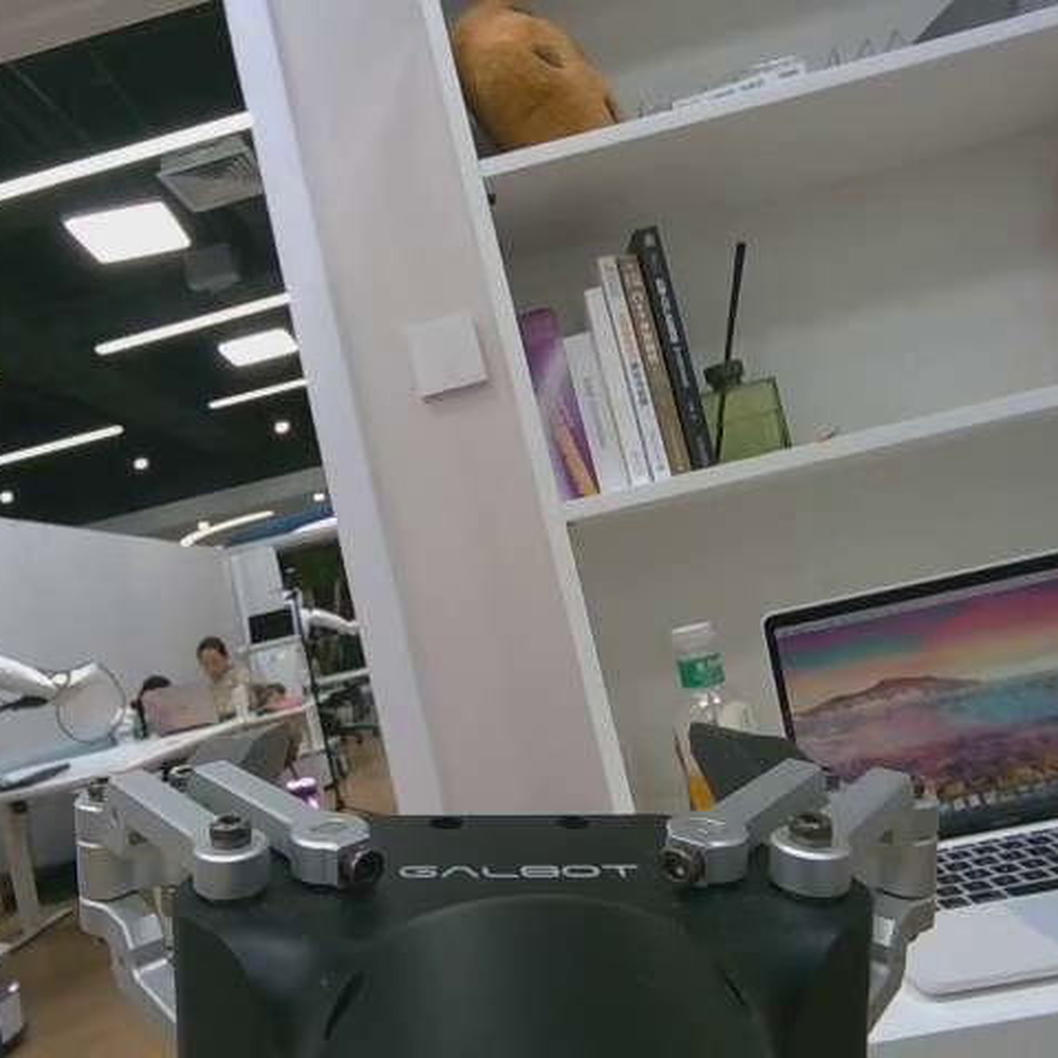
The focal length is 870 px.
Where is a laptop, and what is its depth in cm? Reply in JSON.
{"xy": [995, 682], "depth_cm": 65.1}
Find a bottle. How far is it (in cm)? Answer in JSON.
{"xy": [710, 704], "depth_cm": 80.8}
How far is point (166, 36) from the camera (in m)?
3.932
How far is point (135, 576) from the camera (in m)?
6.301
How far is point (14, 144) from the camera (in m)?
4.561
